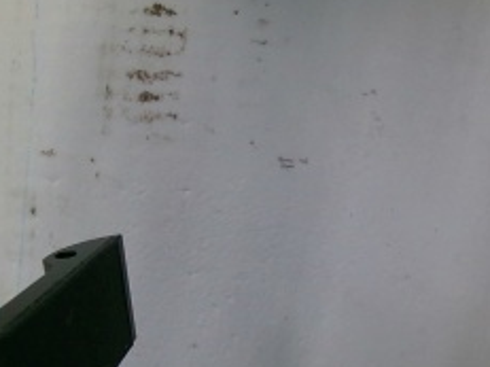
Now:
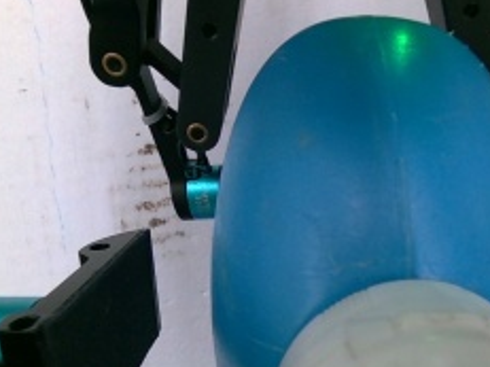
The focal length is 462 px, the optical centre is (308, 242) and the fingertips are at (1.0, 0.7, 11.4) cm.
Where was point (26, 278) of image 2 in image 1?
out of view
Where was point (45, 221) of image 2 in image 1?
[15, 68]
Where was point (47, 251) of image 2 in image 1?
[10, 104]
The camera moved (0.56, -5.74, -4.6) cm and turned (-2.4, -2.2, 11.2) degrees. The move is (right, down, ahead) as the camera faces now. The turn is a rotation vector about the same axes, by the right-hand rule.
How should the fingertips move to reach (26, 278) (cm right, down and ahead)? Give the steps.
Match in image 1: out of view, so can't triangulate
Estimated depth ≈ 29.0 cm
Right of the camera = (x − centre x) × depth ÷ focal length = (26 − 308) × 29.0 ÷ 462 = -17.7 cm
Down from the camera = (y − centre y) × depth ÷ focal length = (278 − 242) × 29.0 ÷ 462 = 2.3 cm
Offset = (right, down, depth) − fingertips = (-17.7, 2.3, 29.0) − (1.0, 0.7, 11.4) = (-18.7, 1.6, 17.6) cm
Would closing now pinch that exact spot? no
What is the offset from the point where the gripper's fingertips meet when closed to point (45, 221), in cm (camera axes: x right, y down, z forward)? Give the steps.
Match in image 1: (15, 68)
Lens distortion: small
Corrected for the turn = (15, 68) rotated by (2.4, 2.2, -11.2) degrees = (6, 109)
Parallax in y = 109 − 221 = -112 px
Pixels from centre = 109 − 242 = -133 px
Depth = (focal length × move down − pixels from centre × move ahead) ÷ parallax = (462 × (-5.74) − (-133) × (-4.6)) ÷ (-112) = (-2651.88 − 611.8) ÷ (-112) = -3263.68 ÷ (-112) = 29.1 cm
Right of the camera = (x − centre x) × depth ÷ focal length = (45 − 308) × 29.1 ÷ 462 = -16.6 cm
Down from the camera = (y − centre y) × depth ÷ focal length = (221 − 242) × 29.1 ÷ 462 = -1.3 cm
Offset = (right, down, depth) − fingertips = (-16.6, -1.3, 29.1) − (1.0, 0.7, 11.4) = (-17.6, -2.0, 17.7) cm
Would closing now pinch that exact spot? no
